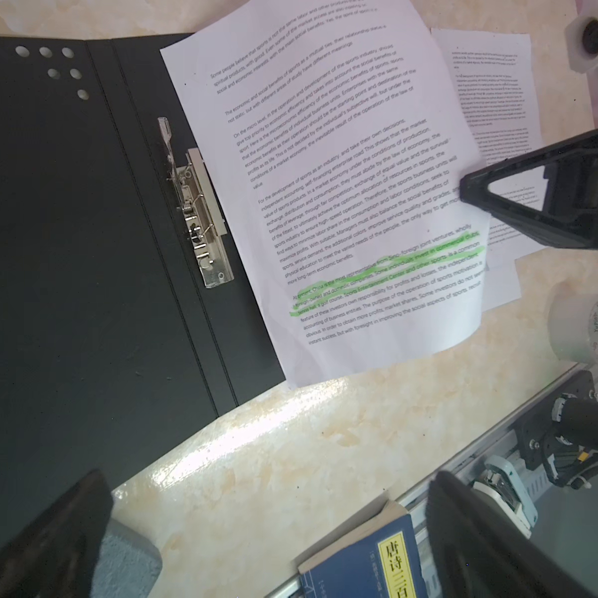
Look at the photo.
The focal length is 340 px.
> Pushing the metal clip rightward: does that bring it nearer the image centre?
yes
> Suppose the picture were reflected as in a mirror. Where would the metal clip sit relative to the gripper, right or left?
right
